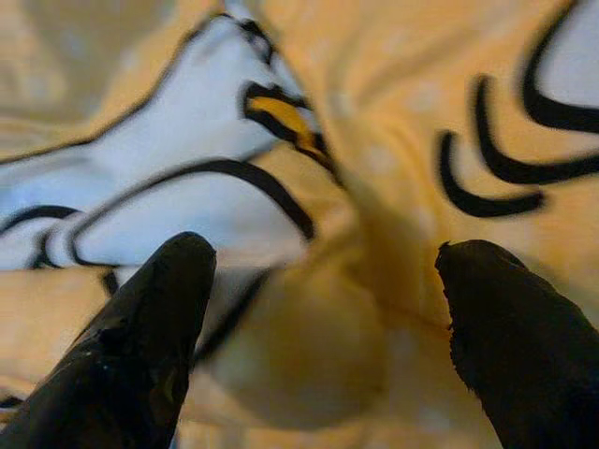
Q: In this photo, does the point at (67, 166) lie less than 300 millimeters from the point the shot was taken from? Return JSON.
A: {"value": true}
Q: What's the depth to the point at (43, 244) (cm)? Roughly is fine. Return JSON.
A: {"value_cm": 15}
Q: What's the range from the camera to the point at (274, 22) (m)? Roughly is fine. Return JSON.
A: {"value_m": 0.16}
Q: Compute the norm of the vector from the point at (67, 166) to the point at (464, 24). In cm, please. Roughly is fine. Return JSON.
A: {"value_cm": 19}
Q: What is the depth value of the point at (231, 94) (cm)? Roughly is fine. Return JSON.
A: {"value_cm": 16}
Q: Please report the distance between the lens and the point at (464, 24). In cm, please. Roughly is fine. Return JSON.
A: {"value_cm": 12}
